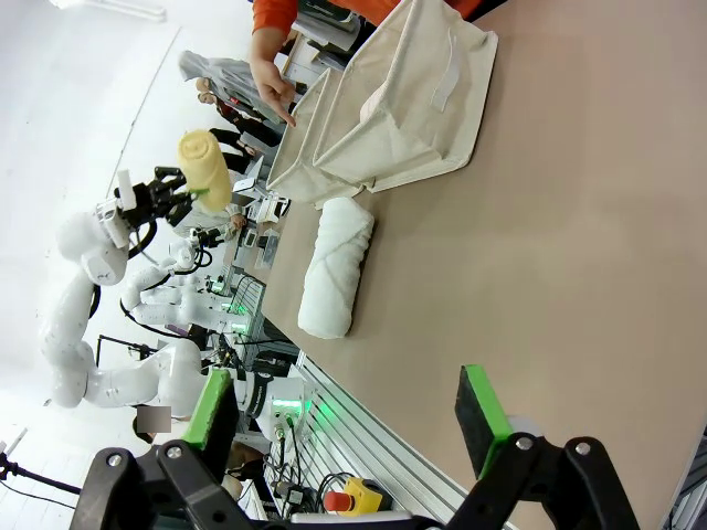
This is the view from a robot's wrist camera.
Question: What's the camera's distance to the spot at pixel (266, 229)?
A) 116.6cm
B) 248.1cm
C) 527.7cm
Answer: B) 248.1cm

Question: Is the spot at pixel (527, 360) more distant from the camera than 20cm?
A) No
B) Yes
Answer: B) Yes

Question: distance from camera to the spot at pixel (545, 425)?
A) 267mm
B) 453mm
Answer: A) 267mm

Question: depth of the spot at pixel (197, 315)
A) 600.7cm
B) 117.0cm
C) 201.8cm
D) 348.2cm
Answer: C) 201.8cm

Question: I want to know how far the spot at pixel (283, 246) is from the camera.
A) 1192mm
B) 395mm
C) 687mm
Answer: A) 1192mm

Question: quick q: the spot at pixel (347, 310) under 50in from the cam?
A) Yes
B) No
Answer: A) Yes

